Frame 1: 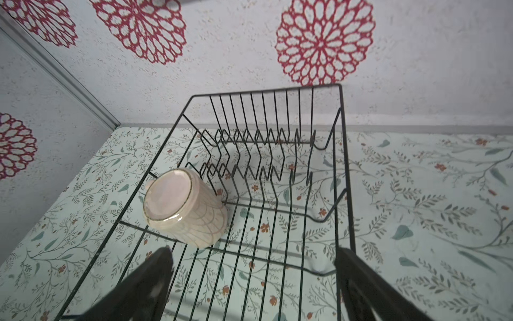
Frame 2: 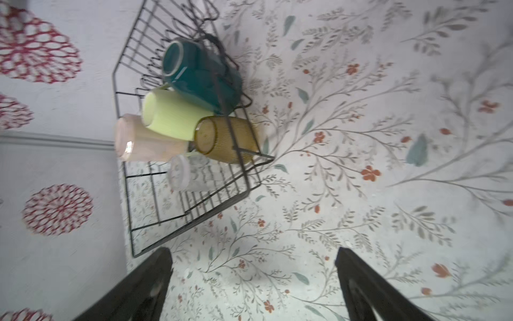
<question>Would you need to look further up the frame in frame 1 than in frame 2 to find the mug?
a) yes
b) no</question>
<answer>b</answer>
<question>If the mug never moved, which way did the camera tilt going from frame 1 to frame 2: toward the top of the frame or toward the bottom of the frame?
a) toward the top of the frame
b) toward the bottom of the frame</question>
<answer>b</answer>
